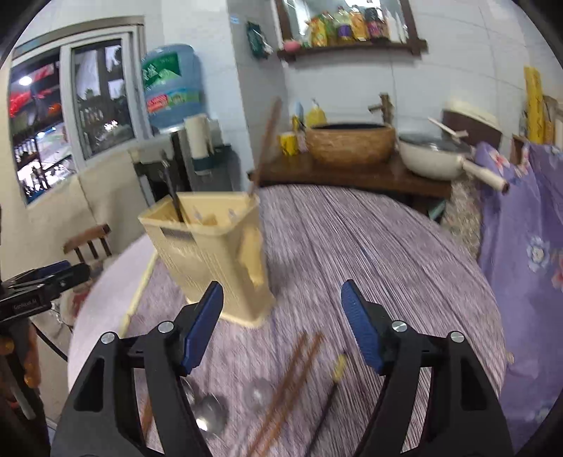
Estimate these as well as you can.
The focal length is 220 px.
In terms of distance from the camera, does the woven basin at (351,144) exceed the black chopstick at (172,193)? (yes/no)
Yes.
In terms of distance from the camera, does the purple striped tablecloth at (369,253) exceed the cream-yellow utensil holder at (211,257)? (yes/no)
Yes.
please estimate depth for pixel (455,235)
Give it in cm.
56 centimeters from the camera.
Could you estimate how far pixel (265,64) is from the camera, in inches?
Close to 33 inches.
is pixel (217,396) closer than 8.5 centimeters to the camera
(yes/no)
No.
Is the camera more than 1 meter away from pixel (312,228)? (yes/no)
No.
